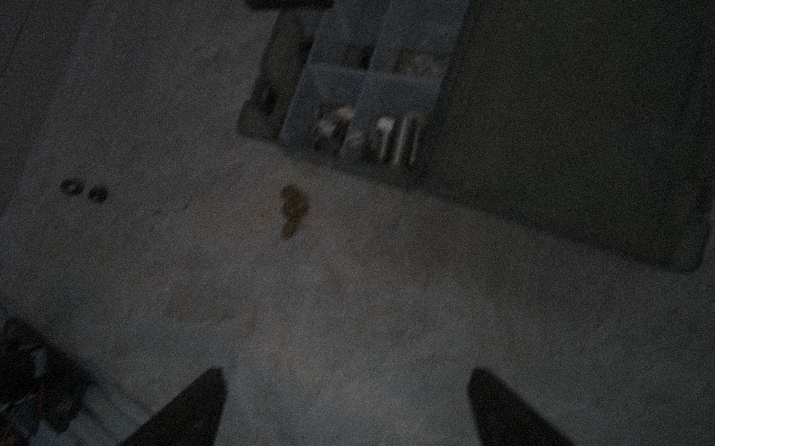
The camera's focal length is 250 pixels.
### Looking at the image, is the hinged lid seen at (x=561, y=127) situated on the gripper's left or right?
Right.

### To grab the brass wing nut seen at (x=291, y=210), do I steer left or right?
Left.

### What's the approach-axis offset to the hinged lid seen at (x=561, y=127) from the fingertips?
Roughly 181 mm.

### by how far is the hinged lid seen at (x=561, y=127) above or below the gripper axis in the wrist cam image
69 mm up.

